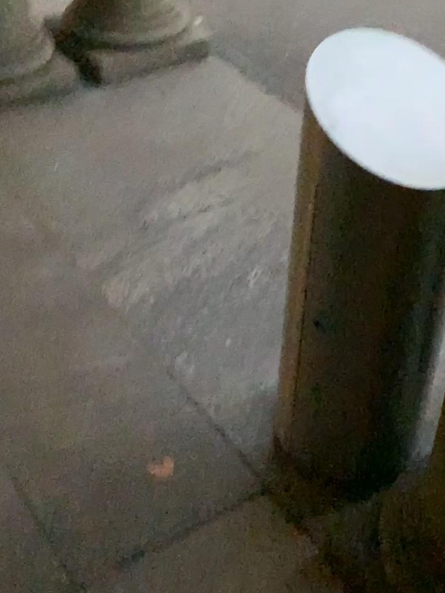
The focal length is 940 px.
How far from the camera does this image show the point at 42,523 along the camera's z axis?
7.38 ft

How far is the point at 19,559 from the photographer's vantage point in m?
2.17

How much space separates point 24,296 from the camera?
2.90m

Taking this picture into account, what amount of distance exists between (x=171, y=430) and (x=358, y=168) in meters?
0.99

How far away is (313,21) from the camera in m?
4.64

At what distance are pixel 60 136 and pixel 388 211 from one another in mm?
2102

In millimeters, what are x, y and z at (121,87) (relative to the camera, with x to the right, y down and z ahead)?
(-432, -900, 4017)

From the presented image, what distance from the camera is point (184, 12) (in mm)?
4448

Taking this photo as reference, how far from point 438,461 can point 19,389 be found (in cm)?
120

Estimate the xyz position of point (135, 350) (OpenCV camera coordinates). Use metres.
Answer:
(-0.25, 0.15, 2.73)

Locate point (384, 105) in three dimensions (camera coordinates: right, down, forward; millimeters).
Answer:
(328, -386, 1881)

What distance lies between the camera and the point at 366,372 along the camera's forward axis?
2.13 meters

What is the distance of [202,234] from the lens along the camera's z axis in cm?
318

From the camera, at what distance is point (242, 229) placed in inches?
126

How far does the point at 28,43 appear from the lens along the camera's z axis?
385 cm
